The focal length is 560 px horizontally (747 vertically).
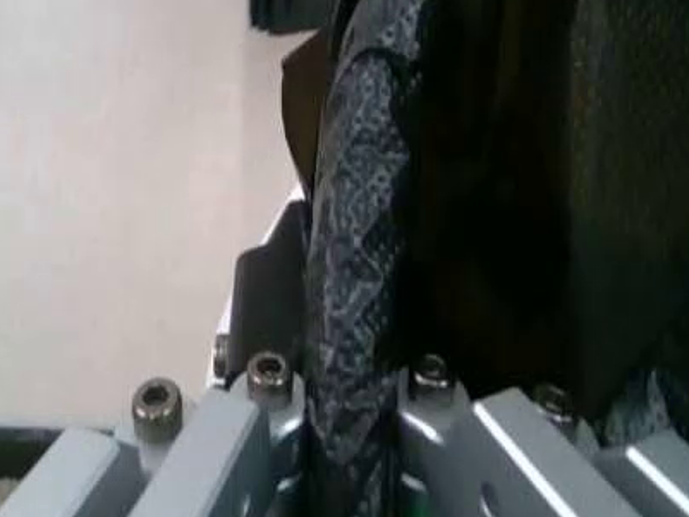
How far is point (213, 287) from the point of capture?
0.505m

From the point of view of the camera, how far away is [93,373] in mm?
525

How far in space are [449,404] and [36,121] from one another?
414mm

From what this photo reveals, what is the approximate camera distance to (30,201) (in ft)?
1.421

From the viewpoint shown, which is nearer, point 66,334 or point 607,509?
point 607,509

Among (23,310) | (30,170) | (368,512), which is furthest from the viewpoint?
(23,310)

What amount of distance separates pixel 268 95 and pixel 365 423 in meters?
0.368

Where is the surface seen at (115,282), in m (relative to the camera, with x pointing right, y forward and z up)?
(-0.207, 0.483, -0.017)

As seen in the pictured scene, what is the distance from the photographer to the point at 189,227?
18.62 inches

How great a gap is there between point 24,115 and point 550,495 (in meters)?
0.440

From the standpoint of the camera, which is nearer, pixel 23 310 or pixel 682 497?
pixel 682 497

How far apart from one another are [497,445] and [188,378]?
506 millimetres

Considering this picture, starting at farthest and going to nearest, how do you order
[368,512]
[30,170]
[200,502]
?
1. [30,170]
2. [368,512]
3. [200,502]

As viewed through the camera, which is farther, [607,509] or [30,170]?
[30,170]

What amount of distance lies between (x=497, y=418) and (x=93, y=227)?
444mm

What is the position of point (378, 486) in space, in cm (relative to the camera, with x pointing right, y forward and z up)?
(0.5, 9.0, -2.7)

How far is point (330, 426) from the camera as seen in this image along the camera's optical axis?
9.1cm

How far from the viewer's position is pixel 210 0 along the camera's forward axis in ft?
1.288

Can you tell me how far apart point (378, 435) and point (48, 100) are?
403 millimetres

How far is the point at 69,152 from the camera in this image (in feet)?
1.381

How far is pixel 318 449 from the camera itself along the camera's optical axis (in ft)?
0.300

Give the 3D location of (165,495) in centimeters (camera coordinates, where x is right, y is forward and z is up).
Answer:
(-2.3, 6.9, -2.3)

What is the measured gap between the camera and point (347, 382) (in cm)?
9.2
